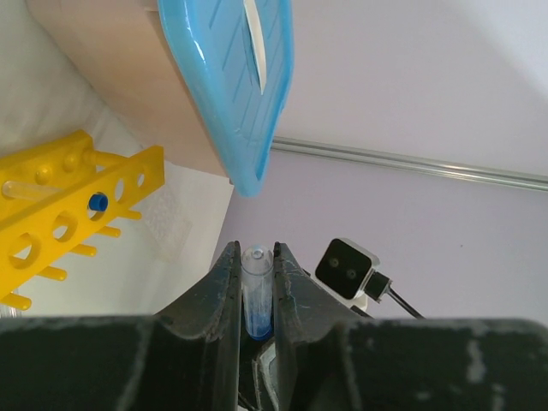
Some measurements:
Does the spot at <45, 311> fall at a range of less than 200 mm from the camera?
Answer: No.
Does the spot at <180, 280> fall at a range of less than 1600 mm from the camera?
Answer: Yes.
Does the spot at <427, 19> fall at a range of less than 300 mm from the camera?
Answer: No.
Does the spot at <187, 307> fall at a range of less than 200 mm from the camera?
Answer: Yes.
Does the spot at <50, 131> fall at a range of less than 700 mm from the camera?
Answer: Yes.
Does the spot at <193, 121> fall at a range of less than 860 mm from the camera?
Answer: Yes.
